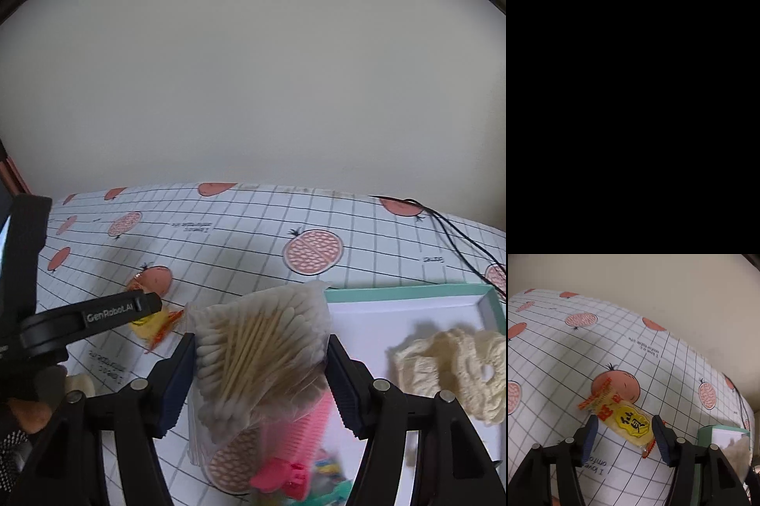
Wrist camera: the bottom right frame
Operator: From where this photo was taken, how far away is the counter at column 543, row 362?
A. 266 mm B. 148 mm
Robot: B
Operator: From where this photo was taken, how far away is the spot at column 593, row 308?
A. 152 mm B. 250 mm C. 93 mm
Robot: B
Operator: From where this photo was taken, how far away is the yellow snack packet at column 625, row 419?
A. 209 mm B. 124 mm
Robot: B
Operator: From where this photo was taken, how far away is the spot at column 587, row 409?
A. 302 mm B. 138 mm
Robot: B
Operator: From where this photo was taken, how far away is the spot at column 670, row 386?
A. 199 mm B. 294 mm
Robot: A
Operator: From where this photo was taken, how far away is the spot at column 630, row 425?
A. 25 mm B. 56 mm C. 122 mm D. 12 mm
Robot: C
